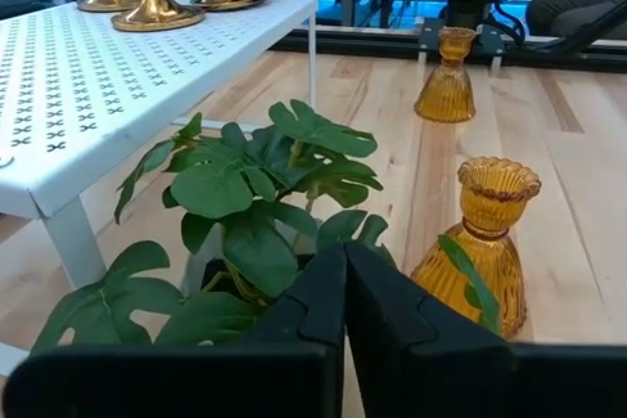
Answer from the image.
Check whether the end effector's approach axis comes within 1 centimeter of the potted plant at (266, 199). nope
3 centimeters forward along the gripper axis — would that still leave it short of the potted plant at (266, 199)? yep
